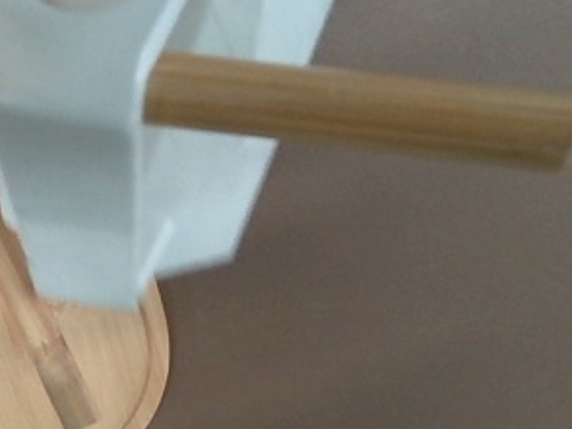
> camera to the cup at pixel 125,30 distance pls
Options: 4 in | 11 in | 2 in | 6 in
4 in
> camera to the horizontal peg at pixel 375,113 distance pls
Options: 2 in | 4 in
4 in
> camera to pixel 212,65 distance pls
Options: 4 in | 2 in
4 in
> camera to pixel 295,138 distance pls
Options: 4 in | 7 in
4 in
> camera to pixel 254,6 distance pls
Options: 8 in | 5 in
5 in
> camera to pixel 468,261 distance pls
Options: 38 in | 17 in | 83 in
17 in
